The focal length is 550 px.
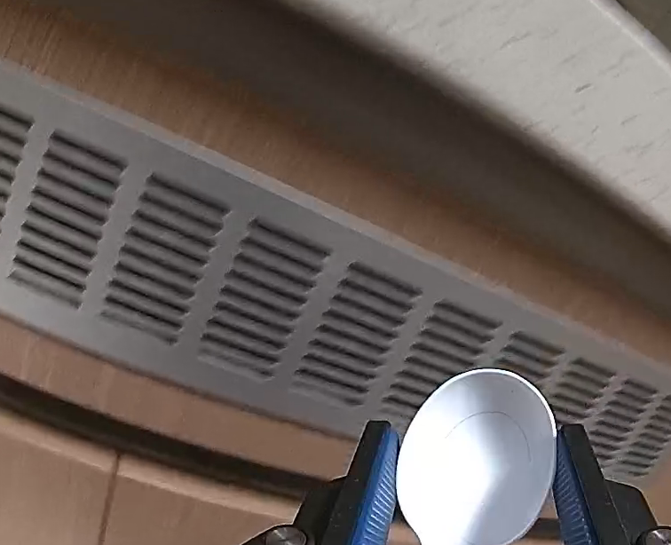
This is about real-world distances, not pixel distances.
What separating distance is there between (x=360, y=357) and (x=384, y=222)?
52mm

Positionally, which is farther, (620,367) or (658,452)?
(658,452)

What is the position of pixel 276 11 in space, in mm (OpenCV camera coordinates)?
(-22, -80, 156)

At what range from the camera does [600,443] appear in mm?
244

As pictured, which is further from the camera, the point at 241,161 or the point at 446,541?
the point at 241,161

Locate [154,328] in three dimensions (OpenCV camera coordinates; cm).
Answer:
(-6.4, 1.9, 18.3)

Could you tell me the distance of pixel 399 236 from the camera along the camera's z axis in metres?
0.19

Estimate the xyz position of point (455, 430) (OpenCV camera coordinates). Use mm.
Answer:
(28, 38, 125)

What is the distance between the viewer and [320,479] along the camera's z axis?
22.2 cm

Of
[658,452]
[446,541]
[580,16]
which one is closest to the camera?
[446,541]

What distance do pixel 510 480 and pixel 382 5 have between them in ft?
0.42

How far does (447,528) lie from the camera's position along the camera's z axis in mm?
118

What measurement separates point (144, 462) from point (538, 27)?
21.8 centimetres

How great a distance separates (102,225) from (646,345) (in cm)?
23.8

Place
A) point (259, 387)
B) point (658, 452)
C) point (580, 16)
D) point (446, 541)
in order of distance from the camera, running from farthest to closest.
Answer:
point (658, 452) → point (259, 387) → point (580, 16) → point (446, 541)

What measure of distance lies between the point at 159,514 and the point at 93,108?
0.16 meters

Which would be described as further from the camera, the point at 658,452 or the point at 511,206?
the point at 658,452

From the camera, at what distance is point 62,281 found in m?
0.17

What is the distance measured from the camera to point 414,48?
5.67 inches

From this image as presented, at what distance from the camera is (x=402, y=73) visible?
0.540ft

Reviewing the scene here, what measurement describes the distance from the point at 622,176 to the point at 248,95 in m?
0.13

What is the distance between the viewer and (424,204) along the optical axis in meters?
0.19

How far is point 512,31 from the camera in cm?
14.5
